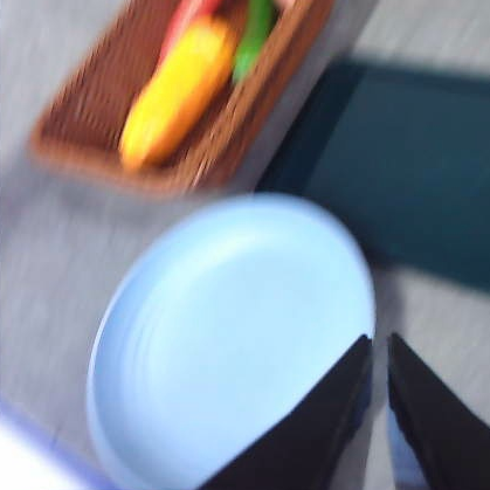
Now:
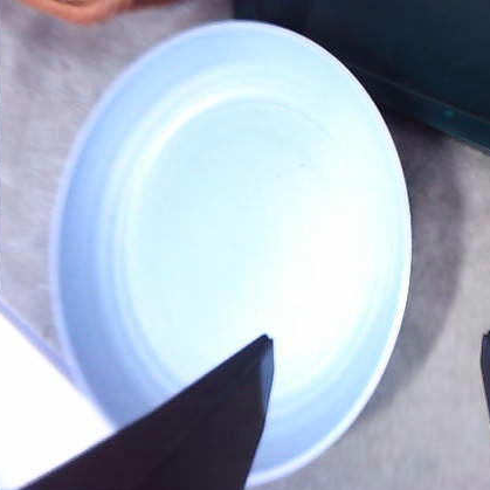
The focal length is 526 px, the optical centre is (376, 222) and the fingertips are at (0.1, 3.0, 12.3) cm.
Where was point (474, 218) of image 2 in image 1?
[409, 312]
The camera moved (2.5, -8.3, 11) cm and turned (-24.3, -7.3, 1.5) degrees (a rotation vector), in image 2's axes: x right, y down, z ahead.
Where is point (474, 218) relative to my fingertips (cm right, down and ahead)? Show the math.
Same point in image 1: (409, 312)
Lens distortion: small
With the camera's turn undone = (409, 312) rotated by (24.3, 7.3, -1.5) degrees = (479, 83)
Parallax in y = 83 - 218 = -135 px
Pixels from centre = 83 - 222 = -139 px
Depth = (focal length * move down - pixels from centre * move ahead) / parallax = (526 * (-8.3) - (-139) * 11) / (-135) = (-4365.8 - (-1529)) / (-135) = -2836.8 / (-135) = 21.0 cm
Right of the camera = (x - centre x) * depth / focal length = (474 - 376) * 21.0 / 526 = 3.9 cm
Down from the camera = (y - centre y) * depth / focal length = (218 - 222) * 21.0 / 526 = -0.2 cm
From the fingertips = (right, down, depth) - fingertips = (3.9, -0.2, 21.0) - (0.1, 3.0, 12.3) = (3.8, -3.2, 8.7) cm
If I closed now, would that point be between the fingertips? no
